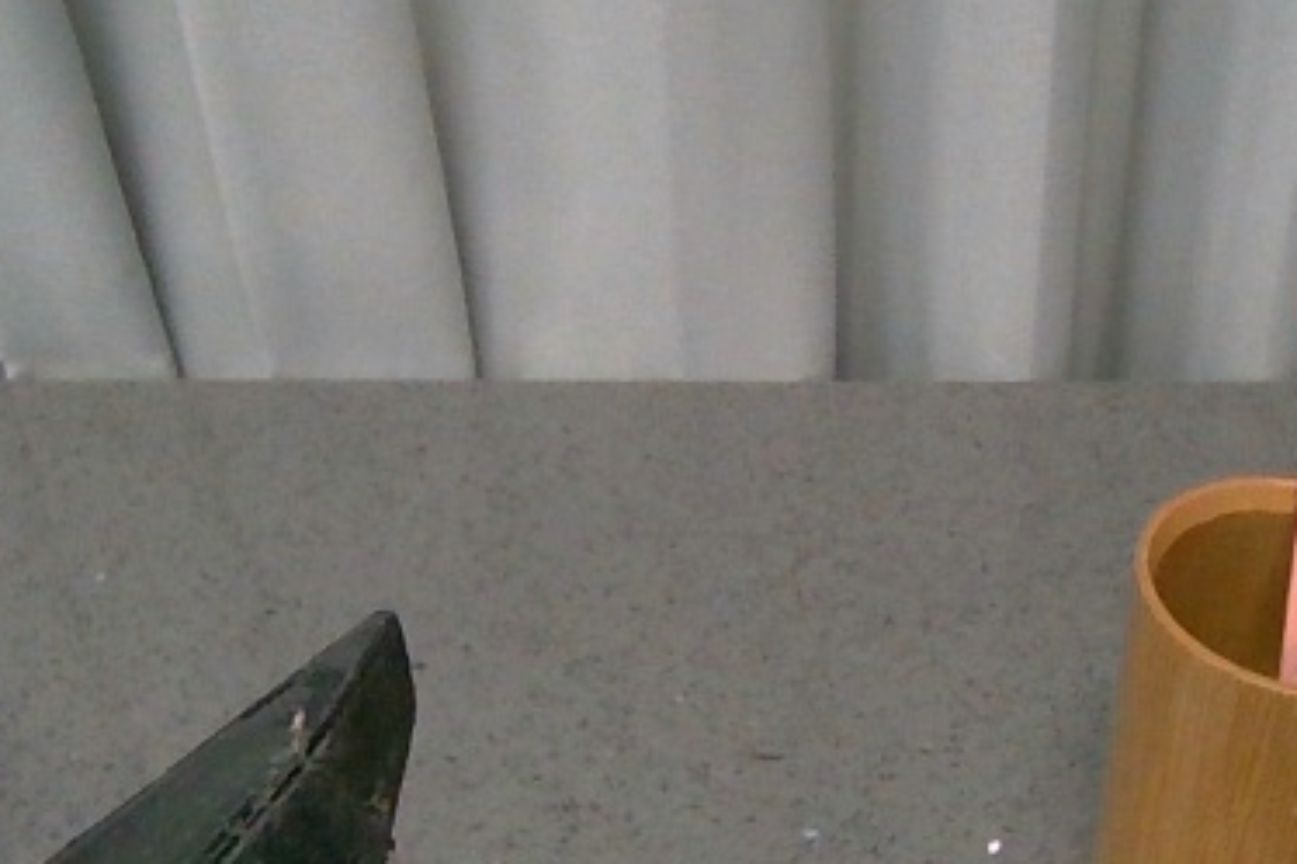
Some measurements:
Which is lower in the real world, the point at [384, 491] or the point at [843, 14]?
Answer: It's the point at [384, 491].
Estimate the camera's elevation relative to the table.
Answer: The camera is at 354 millimeters.
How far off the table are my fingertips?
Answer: I'd estimate 283 millimeters.
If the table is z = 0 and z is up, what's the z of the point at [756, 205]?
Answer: Its height is 90 millimeters.
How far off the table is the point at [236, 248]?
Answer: It's 72 millimeters up.
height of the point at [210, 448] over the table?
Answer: It's 0 millimeters up.
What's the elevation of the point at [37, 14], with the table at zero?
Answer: Its height is 179 millimeters.
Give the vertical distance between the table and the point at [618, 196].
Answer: Its height is 94 millimeters.
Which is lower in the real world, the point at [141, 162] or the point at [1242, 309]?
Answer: It's the point at [1242, 309].
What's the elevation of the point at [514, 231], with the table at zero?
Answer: It's 68 millimeters up.
